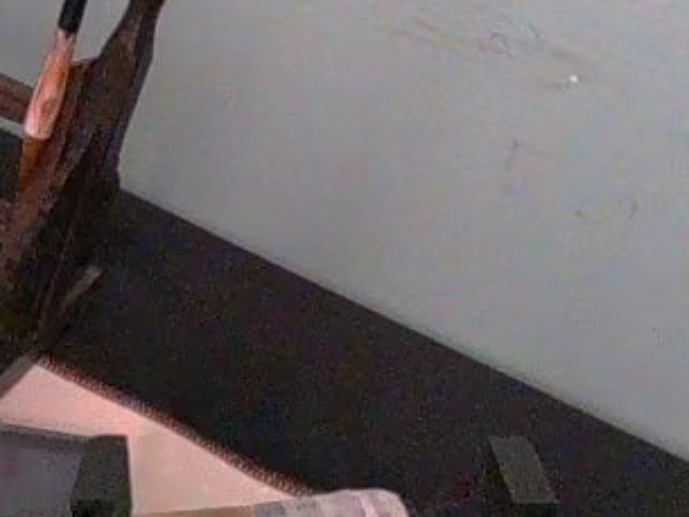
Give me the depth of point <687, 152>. about 16.6 inches
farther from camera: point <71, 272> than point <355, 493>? yes
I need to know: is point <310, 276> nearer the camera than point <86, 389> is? no
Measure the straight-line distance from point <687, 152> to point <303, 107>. about 7.2 inches
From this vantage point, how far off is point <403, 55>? about 16.8 inches
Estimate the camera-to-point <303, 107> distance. about 17.6 inches
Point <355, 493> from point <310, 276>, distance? about 11.5 inches
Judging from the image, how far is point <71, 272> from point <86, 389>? about 1.8 inches
